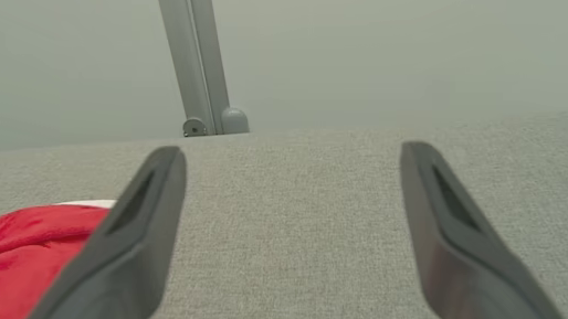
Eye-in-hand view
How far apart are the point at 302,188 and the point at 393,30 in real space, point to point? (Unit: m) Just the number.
0.419

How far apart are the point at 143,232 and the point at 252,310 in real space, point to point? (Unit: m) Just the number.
0.234

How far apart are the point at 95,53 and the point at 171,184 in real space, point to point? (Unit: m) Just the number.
0.747

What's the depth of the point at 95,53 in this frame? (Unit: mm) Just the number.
784

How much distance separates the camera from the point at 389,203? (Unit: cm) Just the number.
37.9

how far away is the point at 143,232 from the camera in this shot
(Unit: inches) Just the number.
3.4

